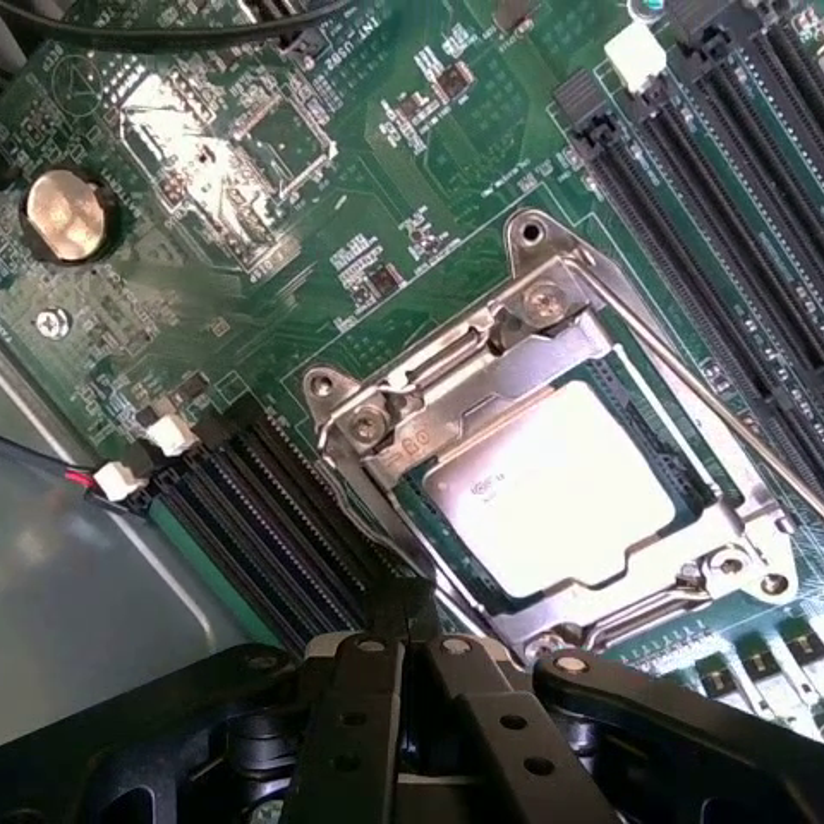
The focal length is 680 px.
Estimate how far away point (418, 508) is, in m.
0.162
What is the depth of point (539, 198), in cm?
13.5
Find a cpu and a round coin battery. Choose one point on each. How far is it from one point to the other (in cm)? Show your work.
Cpu: pixel (570, 488), depth ≈ 14.5 cm
Round coin battery: pixel (71, 210), depth ≈ 15.2 cm
Difference in the image plane ≈ 12.7 cm
Depth difference = 15.2 - 14.5 = 0.7 cm
Total distance = √(difference in the image plane² + depth difference²) = √(12.7² + 0.7²) = 12.7 cm
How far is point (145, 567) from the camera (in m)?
0.175
